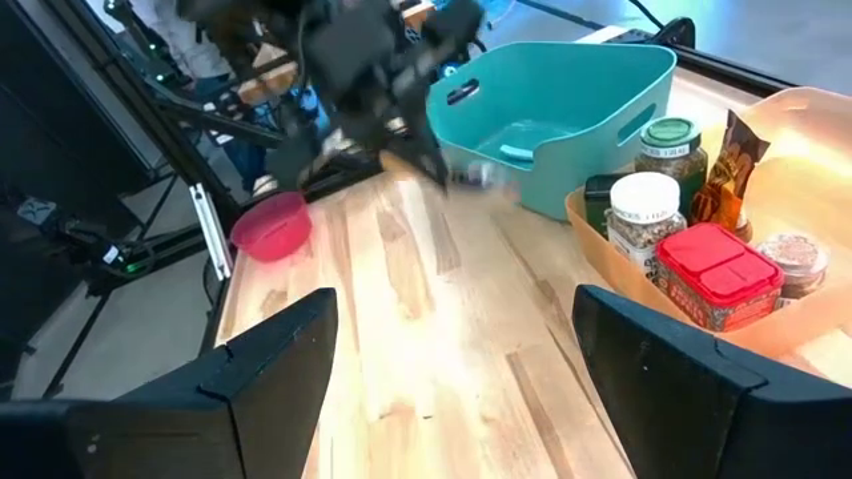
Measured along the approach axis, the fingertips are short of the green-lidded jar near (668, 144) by 250 mm.
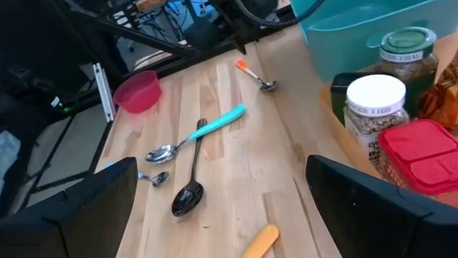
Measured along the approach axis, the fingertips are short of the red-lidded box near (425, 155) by 83 mm.
